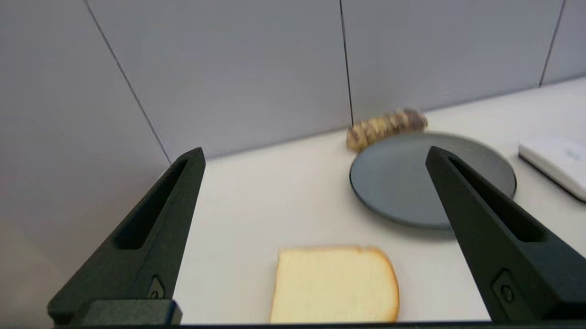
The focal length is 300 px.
(1) Which sits closer to the camera, the spot at x=104, y=43 or the spot at x=59, y=180, in this frame?
Solution: spot at x=104, y=43
(2) Which sits closer to the camera, the spot at x=463, y=109 or the spot at x=456, y=264, in this frame?
Solution: spot at x=456, y=264
(3) Which sits closer to the camera, the spot at x=275, y=122 or the spot at x=113, y=25, in this frame?
Solution: spot at x=113, y=25
(4) the depth at the spot at x=295, y=114? (Unit: inches) Leave out the unit.
Solution: 24.0
(5) How far is the spot at x=59, y=180 from the spot at x=456, y=264? (Unit: inches) Leave out the unit.
Solution: 29.9
(6) how far the spot at x=295, y=114 from the spot at x=104, y=43
(Unit: inches) Leave out the unit.
Solution: 14.0
(7) Straight-line distance, the spot at x=463, y=109 to the spot at x=275, y=122? (Unit: inches) Leave out the unit.
Solution: 15.5
